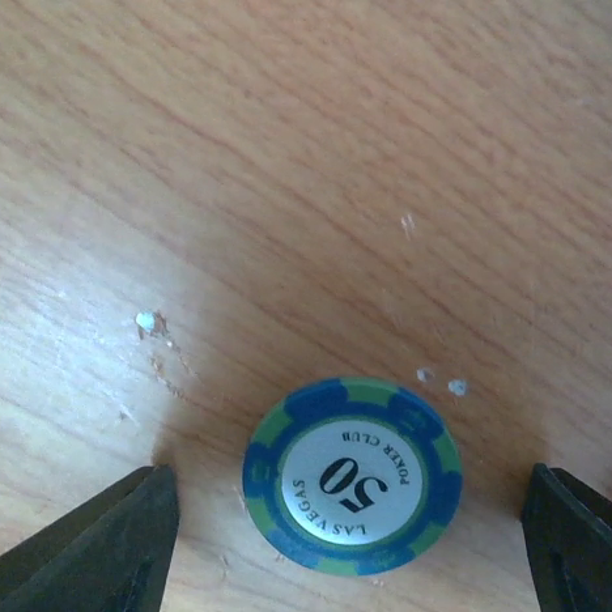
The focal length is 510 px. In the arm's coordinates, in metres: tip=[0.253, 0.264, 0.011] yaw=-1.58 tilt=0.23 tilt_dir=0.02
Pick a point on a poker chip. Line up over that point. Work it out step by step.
Poker chip: at (353, 480)
Where the gripper would land: (350, 494)
Offset right in the image ≈ 0.000 m
Offset up in the image ≈ 0.004 m
Image right, in the arm's axes = (cos(yaw), sin(yaw)) = (cos(-1.58), sin(-1.58)) = (-0.009, -1.000)
Image up, in the arm's axes = (-sin(yaw), cos(yaw)) = (1.000, -0.009)
Move = offset right × image right + offset up × image up = 0.000 × (-0.009, -1.000) + 0.004 × (1.000, -0.009) = (0.004, 0.000) m
Target = tip + move = (0.253, 0.264) + (0.004, 0.000) = (0.257, 0.264) m
Distance to move = √(0.004² + 0.000²) = 0.004 m
Lined up already (within 0.02 m)? 0.004 < 0.02, so yes
